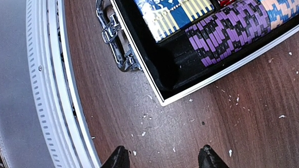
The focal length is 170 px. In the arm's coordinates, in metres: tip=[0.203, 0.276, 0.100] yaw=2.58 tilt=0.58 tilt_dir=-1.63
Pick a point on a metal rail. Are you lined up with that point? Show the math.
Metal rail: pixel (46, 69)
Going straight down, the gripper lands at: (188, 119)
Gap right in the image ≈ -0.239 m
Gap up in the image ≈ 0.062 m
Image right, in the arm's axes = (cos(yaw), sin(yaw)) = (cos(2.58), sin(2.58)) = (-0.846, 0.533)
Image up, in the arm's axes = (-sin(yaw), cos(yaw)) = (-0.533, -0.846)
Move = gap right * image right + gap up * image up = -0.239 * (-0.846, 0.533) + 0.062 * (-0.533, -0.846) = (0.169, -0.180) m
New position = tip + move = (0.203, 0.276) + (0.169, -0.180) = (0.372, 0.096) m
Length of the move = sqrt(0.169^2 + (-0.180)^2) = 0.247 m
Lined up (within 0.02 m)? 0.247 >= 0.02, so no
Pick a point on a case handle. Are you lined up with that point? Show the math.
Case handle: pixel (110, 31)
Going straight down, the gripper lands at: (188, 119)
Gap right in the image ≈ -0.085 m
Gap up in the image ≈ 0.101 m
Image right, in the arm's axes = (cos(yaw), sin(yaw)) = (cos(2.58), sin(2.58)) = (-0.846, 0.533)
Image up, in the arm's axes = (-sin(yaw), cos(yaw)) = (-0.533, -0.846)
Move = gap right * image right + gap up * image up = -0.085 * (-0.846, 0.533) + 0.101 * (-0.533, -0.846) = (0.018, -0.131) m
New position = tip + move = (0.203, 0.276) + (0.018, -0.131) = (0.221, 0.145) m
Length of the move = sqrt(0.018^2 + (-0.131)^2) = 0.132 m
Lined up (within 0.02 m)? 0.132 >= 0.02, so no
